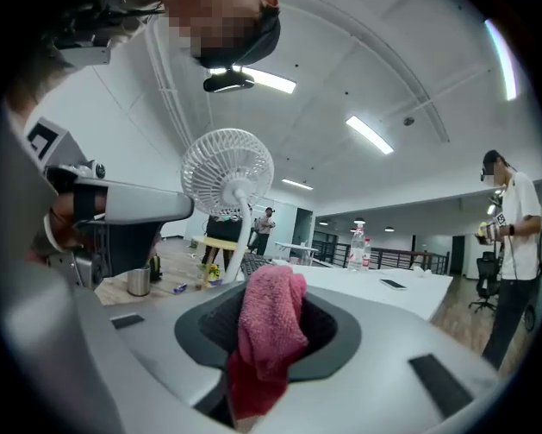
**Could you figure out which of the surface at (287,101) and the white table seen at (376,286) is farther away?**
My answer is the surface at (287,101).

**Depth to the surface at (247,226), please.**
Roughly 14.5 centimetres from the viewpoint.

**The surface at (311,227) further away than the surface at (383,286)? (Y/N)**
Y.

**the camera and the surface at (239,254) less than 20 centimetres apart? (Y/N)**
Y.

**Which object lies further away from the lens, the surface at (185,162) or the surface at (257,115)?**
The surface at (257,115) is further.

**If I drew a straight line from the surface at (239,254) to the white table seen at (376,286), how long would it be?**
That's roughly 62.3 centimetres.

